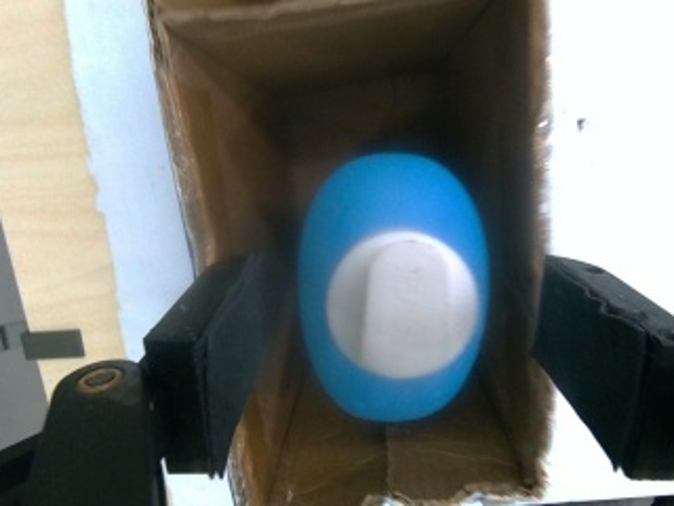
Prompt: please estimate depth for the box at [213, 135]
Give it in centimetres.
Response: about 14.5 cm

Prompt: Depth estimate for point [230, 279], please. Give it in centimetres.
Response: about 9.1 cm

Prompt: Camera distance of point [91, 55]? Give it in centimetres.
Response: about 28.7 cm

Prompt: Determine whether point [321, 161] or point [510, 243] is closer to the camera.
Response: point [510, 243]

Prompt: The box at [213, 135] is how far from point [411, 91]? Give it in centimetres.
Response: about 16.0 cm

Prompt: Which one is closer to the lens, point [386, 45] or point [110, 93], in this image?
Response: point [386, 45]

